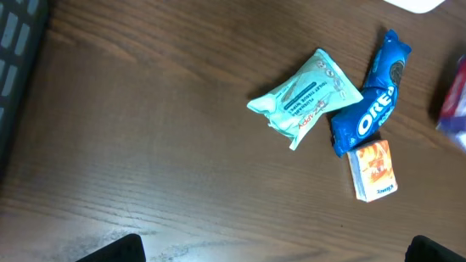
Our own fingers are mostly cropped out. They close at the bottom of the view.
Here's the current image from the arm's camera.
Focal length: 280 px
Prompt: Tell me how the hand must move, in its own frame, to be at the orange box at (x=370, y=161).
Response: 5.0 inches right, then 3.8 inches down, then 9.8 inches forward

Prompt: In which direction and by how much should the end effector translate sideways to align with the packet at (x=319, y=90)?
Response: 2.1 inches right

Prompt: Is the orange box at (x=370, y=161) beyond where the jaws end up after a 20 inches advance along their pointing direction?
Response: No

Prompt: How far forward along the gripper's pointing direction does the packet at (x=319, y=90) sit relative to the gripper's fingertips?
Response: About 9.8 inches

